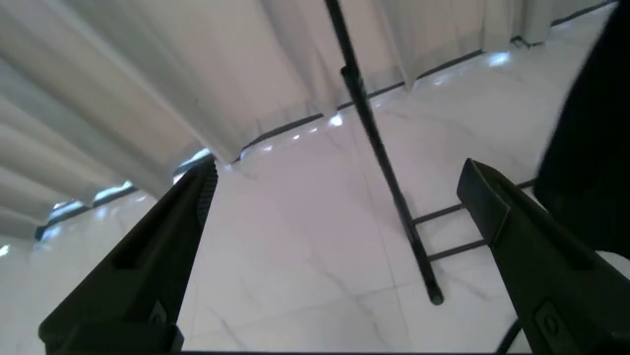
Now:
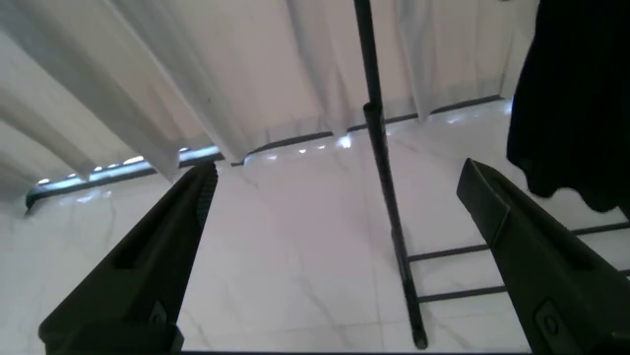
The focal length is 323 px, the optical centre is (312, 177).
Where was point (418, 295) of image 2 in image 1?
[428, 254]
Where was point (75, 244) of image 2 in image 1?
[90, 262]
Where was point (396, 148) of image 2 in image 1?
[385, 117]
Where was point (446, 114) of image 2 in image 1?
[431, 77]
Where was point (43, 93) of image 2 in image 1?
[33, 119]
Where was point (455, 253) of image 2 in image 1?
[458, 209]
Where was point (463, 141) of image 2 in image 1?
[451, 101]
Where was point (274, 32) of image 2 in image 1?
[248, 21]
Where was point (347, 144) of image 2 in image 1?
[339, 122]
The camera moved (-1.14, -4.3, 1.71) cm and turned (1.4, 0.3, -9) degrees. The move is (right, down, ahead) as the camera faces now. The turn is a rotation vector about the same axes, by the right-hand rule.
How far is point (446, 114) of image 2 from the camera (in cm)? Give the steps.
In image 1: (431, 77)
Lens distortion: small
With the camera's turn undone = (431, 77) rotated by (-1.4, -0.3, 9) degrees = (442, 105)
Parallax in y = 105 - 114 = -9 px, too small to triangulate
Depth by eye ≈ 147.9 cm
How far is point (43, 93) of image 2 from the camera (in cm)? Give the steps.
In image 1: (33, 119)
Lens distortion: small
With the camera's turn undone = (33, 119) rotated by (-1.4, -0.3, 9) degrees = (44, 84)
Parallax in y = 84 - 93 = -9 px, too small to triangulate
Depth by eye ≈ 139.7 cm
